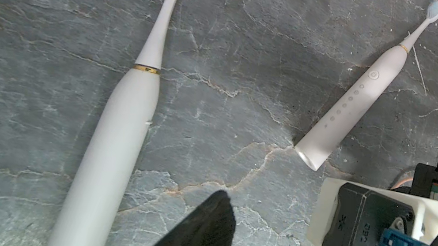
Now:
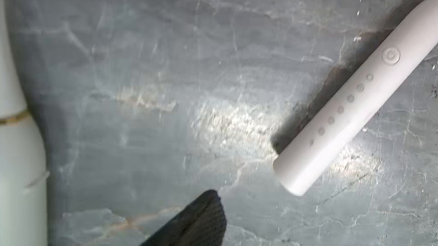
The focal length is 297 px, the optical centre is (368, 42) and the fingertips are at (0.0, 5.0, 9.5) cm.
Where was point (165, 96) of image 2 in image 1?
[233, 86]
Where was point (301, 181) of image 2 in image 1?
[315, 160]
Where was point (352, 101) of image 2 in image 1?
[351, 100]
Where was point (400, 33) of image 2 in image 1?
[378, 63]
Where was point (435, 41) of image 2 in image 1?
[397, 70]
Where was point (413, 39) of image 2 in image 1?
[385, 67]
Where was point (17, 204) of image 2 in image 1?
[137, 131]
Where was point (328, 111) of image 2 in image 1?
[335, 108]
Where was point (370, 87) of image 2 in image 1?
[362, 93]
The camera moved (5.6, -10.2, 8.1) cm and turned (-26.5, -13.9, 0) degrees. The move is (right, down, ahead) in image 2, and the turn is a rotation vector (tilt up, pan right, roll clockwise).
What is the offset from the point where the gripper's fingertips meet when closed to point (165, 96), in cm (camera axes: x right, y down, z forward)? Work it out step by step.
Match in image 1: (233, 86)
Lens distortion: small
Without the rotation = (233, 86) rotated by (26.5, 13.9, 0) degrees = (310, -54)
Shift in y = -54 - 96 = -150 px
Pixels from centre = -54 - 42 = -96 px
Depth = (focal length × move down - pixels from centre × move ahead) / shift = (297 × (-10.2) - (-96) × 8.1) / (-150) = (-3029.4 - (-777.6)) / (-150) = -2251.8 / (-150) = 15.0 cm
Right of the camera = (x - centre x) × depth / focal length = (165 - 368) × 15.0 / 297 = -10.3 cm
Down from the camera = (y - centre y) × depth / focal length = (96 - 42) × 15.0 / 297 = 2.7 cm
Offset = (right, down, depth) - fingertips = (-10.3, 2.7, 15.0) - (0.0, 5.0, 9.5) = (-10.3, -2.3, 5.5) cm
Would closing now pinch that exact spot? no
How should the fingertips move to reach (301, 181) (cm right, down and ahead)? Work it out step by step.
Match in image 1: (315, 160)
Lens distortion: small
Without the rotation = (315, 160) rotated by (26.5, 13.9, 0) degrees = (390, 16)
Shift in y = 16 - 181 = -165 px
Pixels from centre = 16 - 42 = -26 px
Depth = (focal length × move down - pixels from centre × move ahead) / shift = (297 × (-10.2) - (-26) × 8.1) / (-165) = (-3029.4 - (-210.6)) / (-165) = -2818.8 / (-165) = 17.1 cm
Right of the camera ≈ -3.9 cm
Down from the camera ≈ 7.5 cm
Offset = (right, down, depth) - fingertips = (-3.9, 7.5, 17.1) - (0.0, 5.0, 9.5) = (-3.9, 2.5, 7.6) cm
Would closing now pinch that exact spot? no
